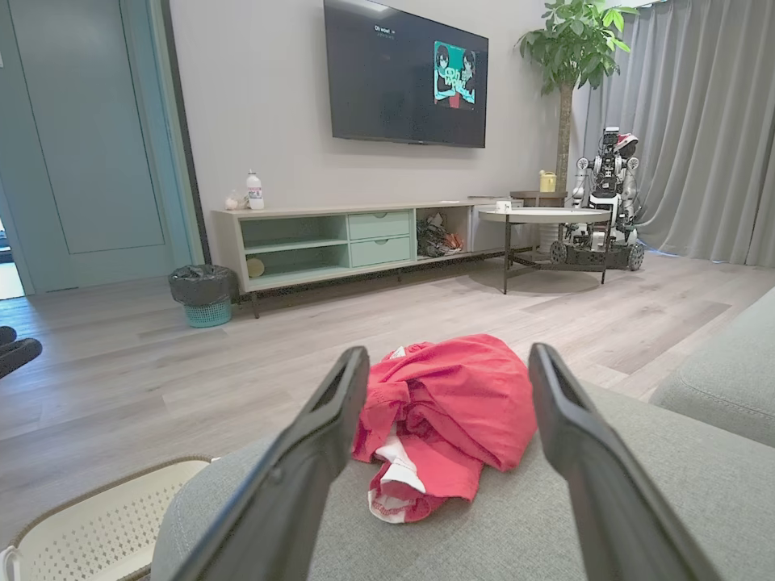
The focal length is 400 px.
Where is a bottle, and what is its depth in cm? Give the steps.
Position in the image: (257, 202)
Endpoints: (251, 170), (257, 209)
Apparent size = sqrt((257 - 251)^2 + (209 - 170)^2) = 39 px
True size ≈ 19.2 cm
Distance = focal length * true size / apparent size = 400 * 19.2 / 39 = 196.9 cm
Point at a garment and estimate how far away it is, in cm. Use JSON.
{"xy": [446, 418], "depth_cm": 37.5}
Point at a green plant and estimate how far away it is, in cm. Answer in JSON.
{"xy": [572, 47], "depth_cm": 301.3}
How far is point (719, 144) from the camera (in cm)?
316.7
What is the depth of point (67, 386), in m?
1.318
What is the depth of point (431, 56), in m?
2.526
